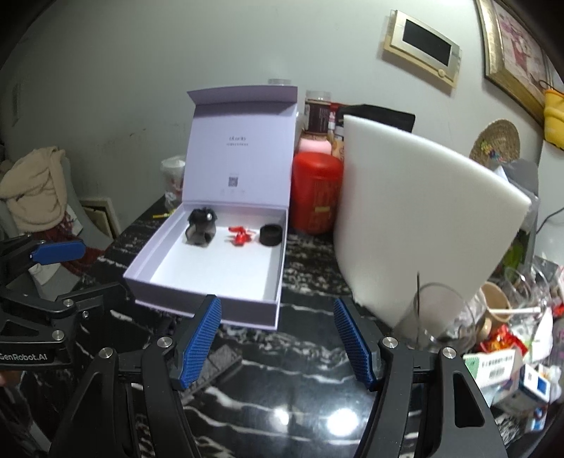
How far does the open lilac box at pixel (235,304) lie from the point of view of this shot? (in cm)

24.7 centimetres.

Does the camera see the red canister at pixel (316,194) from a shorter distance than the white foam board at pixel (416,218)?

No.

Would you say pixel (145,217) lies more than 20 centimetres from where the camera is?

Yes.

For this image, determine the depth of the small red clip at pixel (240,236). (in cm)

39.6 centimetres.

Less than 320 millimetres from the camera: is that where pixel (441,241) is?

Yes.

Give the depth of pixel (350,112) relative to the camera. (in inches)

15.6 inches.

